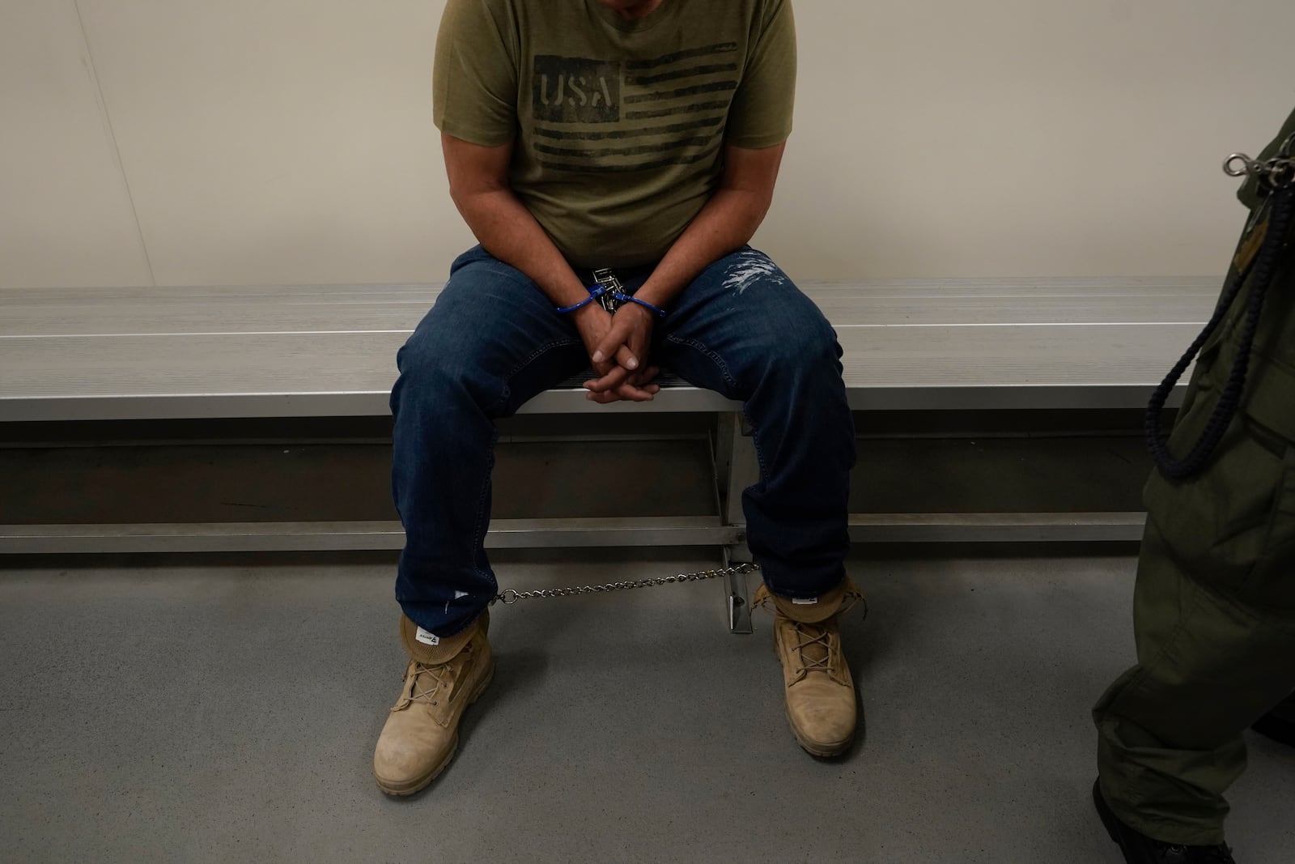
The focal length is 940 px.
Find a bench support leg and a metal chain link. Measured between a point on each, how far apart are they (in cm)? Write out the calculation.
Bench support leg: pixel (731, 507), depth ≈ 142.5 cm
Metal chain link: pixel (605, 587), depth ≈ 139.1 cm
Difference in the image plane ≈ 22.2 cm
Depth difference = 142.5 - 139.1 = 3.4 cm
Straight-line distance = sqrt(difference in the image plane^2 + depth difference^2) = sqrt(22.2^2 + 3.4^2) = 22.5 cm
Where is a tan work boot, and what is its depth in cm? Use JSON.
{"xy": [431, 705], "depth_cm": 119.1}
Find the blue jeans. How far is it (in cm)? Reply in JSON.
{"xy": [547, 347], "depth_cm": 118.8}
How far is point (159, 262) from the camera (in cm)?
179.6
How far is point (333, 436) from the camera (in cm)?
190.0
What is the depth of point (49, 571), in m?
1.535
